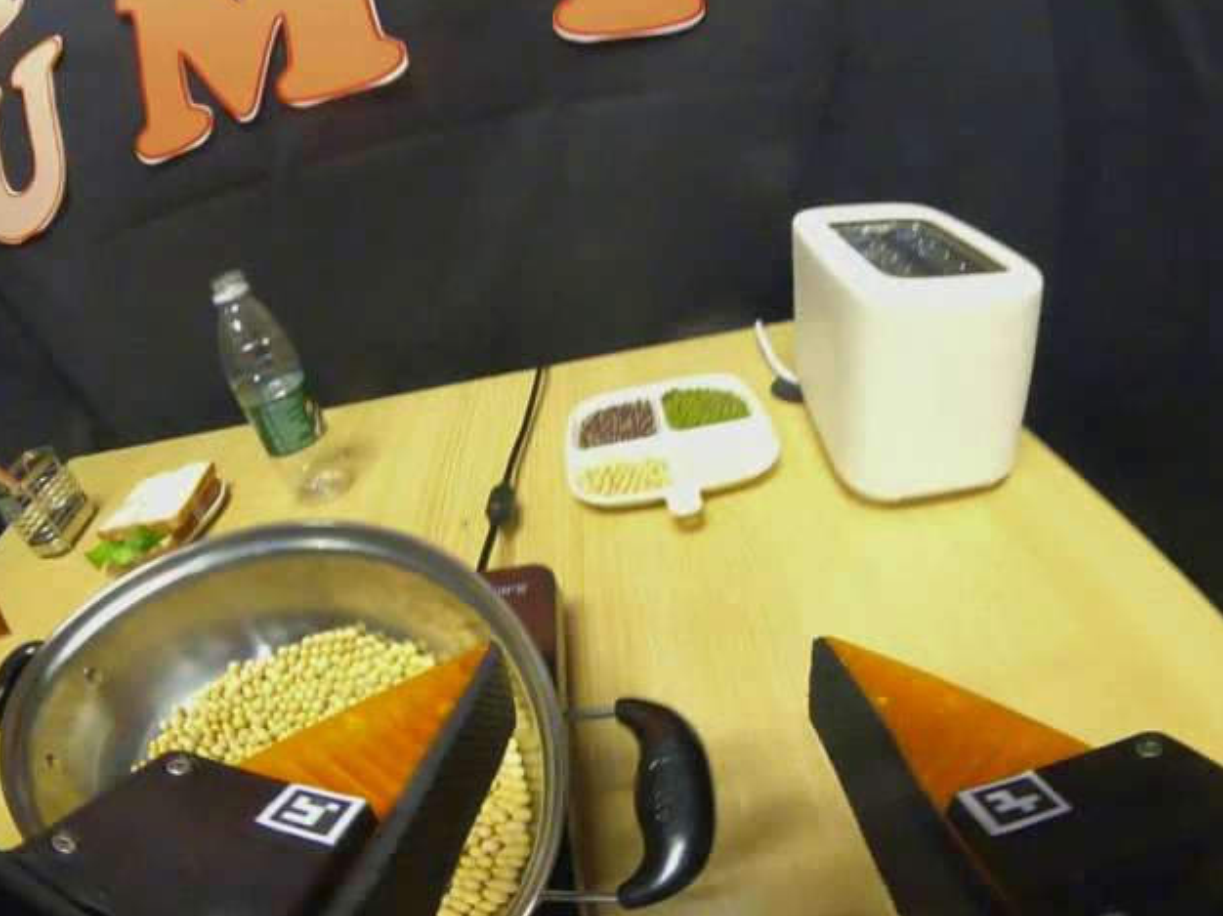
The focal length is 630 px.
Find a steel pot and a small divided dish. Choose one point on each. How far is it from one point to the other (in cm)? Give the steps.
Steel pot: at (233, 596), depth ≈ 25.6 cm
Small divided dish: at (676, 434), depth ≈ 47.6 cm
Offset in the image plane ≈ 25.2 cm
Depth offset = 47.6 - 25.6 = 22.0 cm
Total distance = sqrt(offset in the image plane^2 + depth offset^2) = sqrt(25.2^2 + 22.0^2) = 33.5 cm
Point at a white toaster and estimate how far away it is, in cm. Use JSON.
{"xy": [921, 297], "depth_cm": 29.1}
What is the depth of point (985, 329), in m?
0.293
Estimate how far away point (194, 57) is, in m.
0.470
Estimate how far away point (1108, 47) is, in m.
0.508
